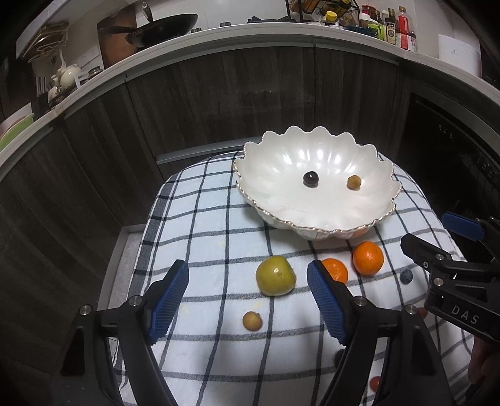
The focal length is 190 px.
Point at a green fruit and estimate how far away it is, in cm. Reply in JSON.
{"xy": [275, 275], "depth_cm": 19.9}
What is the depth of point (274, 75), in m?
0.461
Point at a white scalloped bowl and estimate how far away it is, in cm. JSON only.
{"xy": [271, 169], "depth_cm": 37.3}
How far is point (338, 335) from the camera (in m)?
0.060
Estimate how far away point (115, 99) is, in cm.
44.3
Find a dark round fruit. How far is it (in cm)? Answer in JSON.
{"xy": [311, 178], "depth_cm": 32.8}
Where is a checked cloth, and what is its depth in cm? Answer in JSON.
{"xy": [212, 361], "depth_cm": 16.9}
